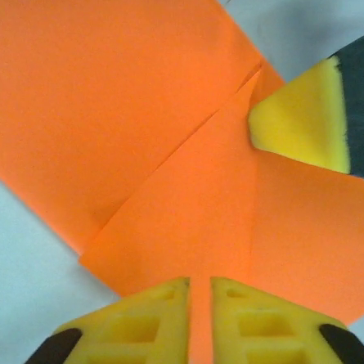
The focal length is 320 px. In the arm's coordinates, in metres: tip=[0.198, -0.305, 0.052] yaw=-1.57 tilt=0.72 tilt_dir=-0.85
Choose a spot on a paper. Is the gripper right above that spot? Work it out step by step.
Paper: at (138, 117)
Where the gripper would land: (148, 264)
Error right in the image ≈ -0.003 m
Error up in the image ≈ 0.056 m
Image right, in the arm's axes = (cos(yaw), sin(yaw)) = (cos(-1.57), sin(-1.57)) = (0.001, -1.000)
Image up, in the arm's axes = (-sin(yaw), cos(yaw)) = (1.000, 0.001)
Move = error right × image right + error up × image up = -0.003 × (0.001, -1.000) + 0.056 × (1.000, 0.001) = (0.056, 0.003) m
Goal = tip + move = (0.198, -0.305) + (0.056, 0.003) = (0.254, -0.302) m
Length of the move = √(0.056² + 0.003²) = 0.056 m
Lined up (within 0.02 m)? 0.056 ≥ 0.02, so no
